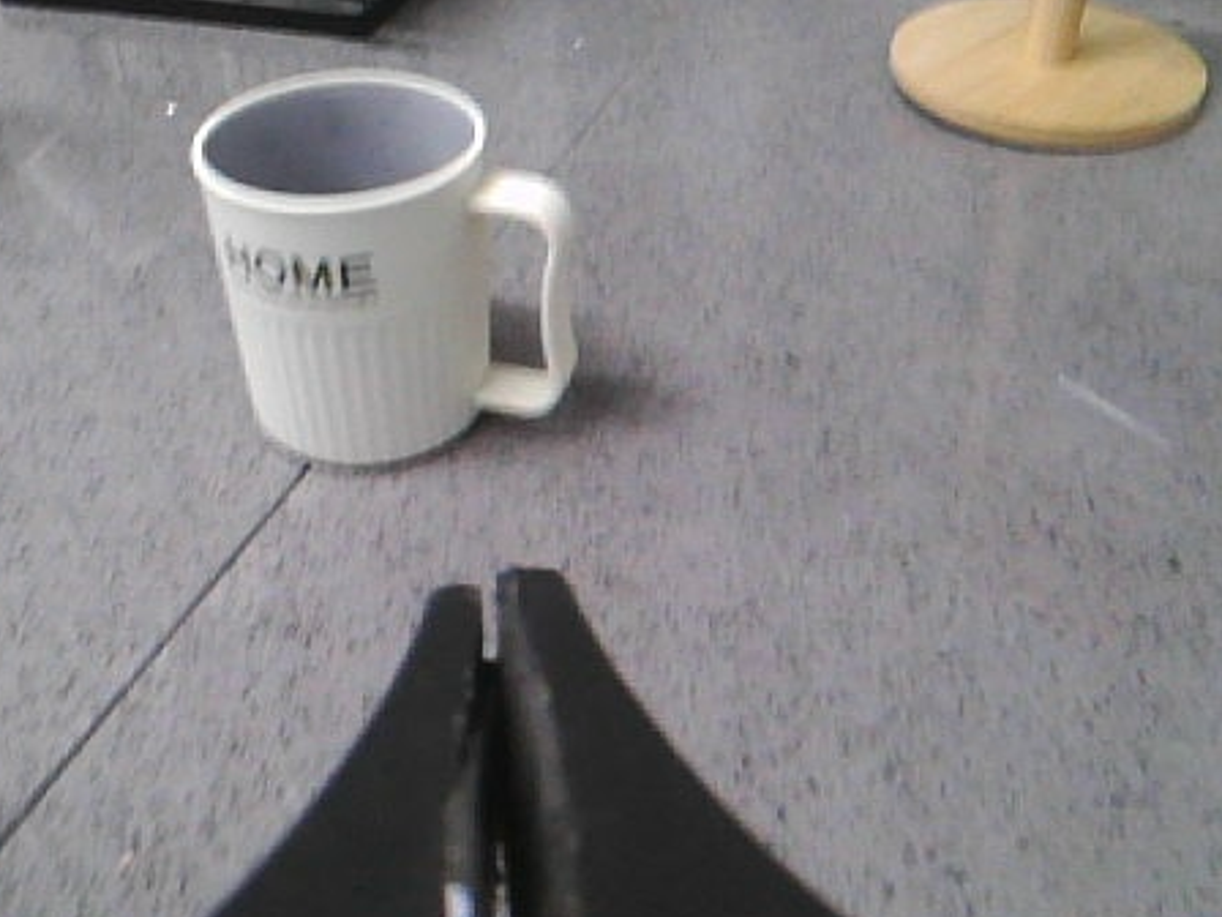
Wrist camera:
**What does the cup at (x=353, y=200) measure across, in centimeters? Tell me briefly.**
The cup at (x=353, y=200) measures 10 centimeters across.

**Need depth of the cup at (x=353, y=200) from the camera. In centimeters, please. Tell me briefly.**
The z-distance from the camera to the cup at (x=353, y=200) is 35 centimeters.

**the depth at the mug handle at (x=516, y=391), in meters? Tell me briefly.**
The mug handle at (x=516, y=391) has a depth from the camera of 0.41 meters.

